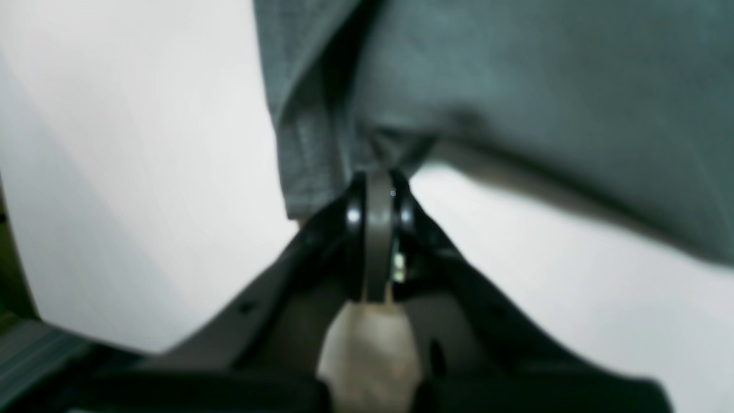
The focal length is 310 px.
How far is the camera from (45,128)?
0.491 ft

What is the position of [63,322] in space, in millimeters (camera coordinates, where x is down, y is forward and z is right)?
(73, 198, -201)

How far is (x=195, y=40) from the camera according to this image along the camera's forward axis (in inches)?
4.48

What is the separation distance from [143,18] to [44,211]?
0.425 feet

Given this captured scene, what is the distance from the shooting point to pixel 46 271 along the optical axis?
0.610 ft

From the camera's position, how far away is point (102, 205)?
0.504 ft

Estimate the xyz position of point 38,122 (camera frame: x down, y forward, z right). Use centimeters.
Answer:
(-4.3, 15.0, -16.5)

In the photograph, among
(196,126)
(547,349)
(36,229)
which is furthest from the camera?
(36,229)

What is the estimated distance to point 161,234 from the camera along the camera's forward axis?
14.8 centimetres

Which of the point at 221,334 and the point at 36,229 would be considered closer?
the point at 221,334

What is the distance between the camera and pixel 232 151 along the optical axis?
12.5 cm

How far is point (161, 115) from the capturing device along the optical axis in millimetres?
127

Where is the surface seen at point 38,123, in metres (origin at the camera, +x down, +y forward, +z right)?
(-0.043, 0.150, -0.165)

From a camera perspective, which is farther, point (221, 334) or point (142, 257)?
point (142, 257)

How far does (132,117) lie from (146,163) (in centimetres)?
2.0

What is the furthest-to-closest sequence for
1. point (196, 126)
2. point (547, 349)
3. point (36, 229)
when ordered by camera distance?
point (36, 229) → point (196, 126) → point (547, 349)

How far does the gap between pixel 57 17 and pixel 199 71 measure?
79 millimetres

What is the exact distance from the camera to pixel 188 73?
11.8cm

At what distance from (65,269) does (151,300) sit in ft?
0.214

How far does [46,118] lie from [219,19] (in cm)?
11.3

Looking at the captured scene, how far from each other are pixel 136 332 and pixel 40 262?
7.6cm

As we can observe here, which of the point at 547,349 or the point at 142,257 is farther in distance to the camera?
the point at 142,257

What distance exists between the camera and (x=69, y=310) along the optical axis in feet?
0.629
